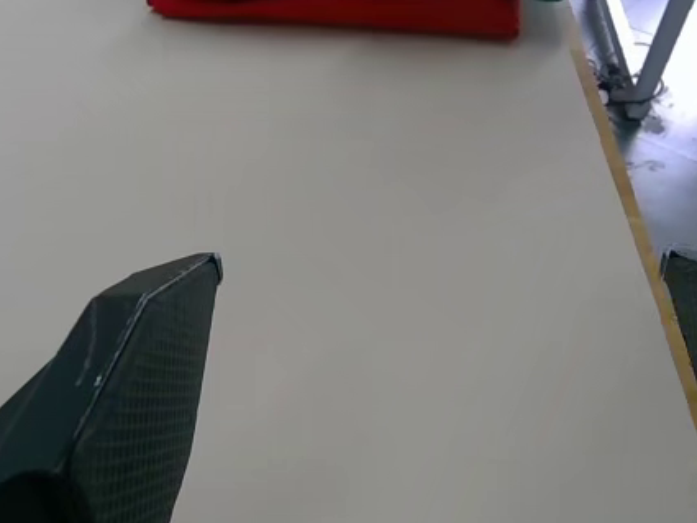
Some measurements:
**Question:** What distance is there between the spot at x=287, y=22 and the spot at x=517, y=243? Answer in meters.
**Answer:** Approximately 0.186 m.

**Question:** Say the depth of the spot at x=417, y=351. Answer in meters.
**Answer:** Approximately 0.212 m.

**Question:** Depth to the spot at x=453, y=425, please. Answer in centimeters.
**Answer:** Approximately 19.5 cm.

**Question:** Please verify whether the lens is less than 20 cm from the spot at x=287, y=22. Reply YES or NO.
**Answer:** NO.

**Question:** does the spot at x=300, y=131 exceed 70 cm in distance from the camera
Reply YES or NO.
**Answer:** NO.

